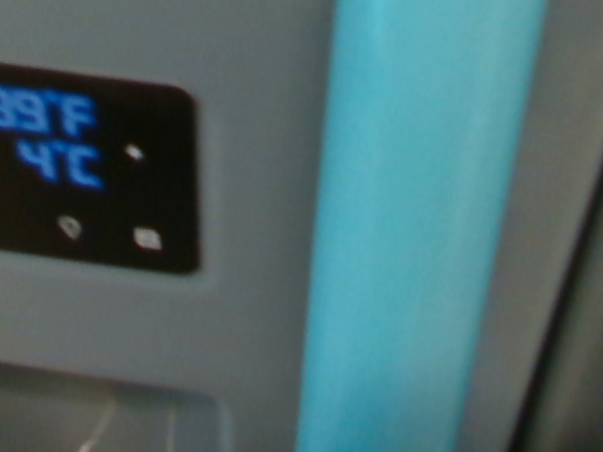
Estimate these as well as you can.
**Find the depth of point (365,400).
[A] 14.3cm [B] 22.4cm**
A

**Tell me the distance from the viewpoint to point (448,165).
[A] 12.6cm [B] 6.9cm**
A

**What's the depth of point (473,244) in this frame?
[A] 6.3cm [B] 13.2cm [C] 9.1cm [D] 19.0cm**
B

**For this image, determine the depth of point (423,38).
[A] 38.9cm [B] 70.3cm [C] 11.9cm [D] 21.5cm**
C

